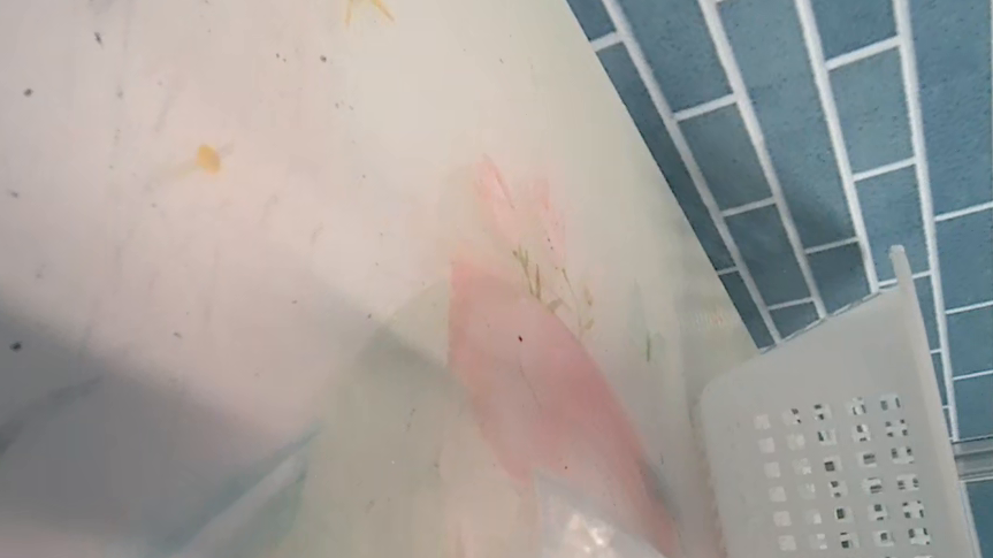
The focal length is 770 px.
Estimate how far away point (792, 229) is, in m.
0.51
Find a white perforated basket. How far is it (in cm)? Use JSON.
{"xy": [840, 497], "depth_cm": 32.9}
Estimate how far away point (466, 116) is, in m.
0.22
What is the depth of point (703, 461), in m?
0.38
